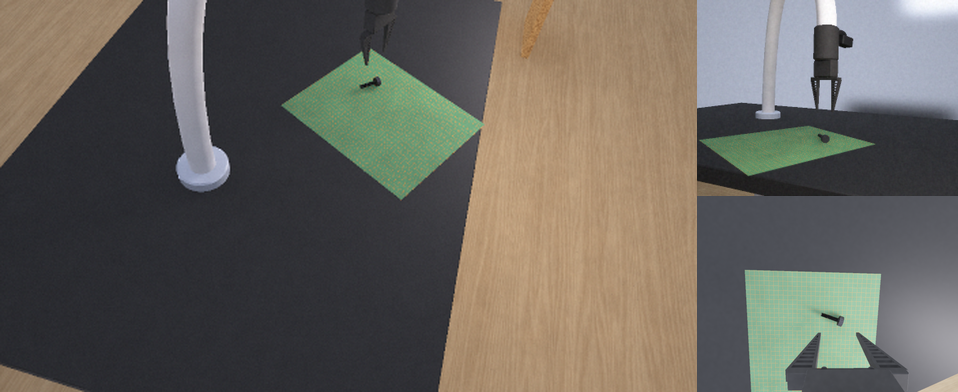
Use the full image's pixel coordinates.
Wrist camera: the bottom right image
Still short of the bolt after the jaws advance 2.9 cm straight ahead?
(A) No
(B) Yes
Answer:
B
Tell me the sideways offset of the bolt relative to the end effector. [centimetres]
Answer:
Right 0.6 cm
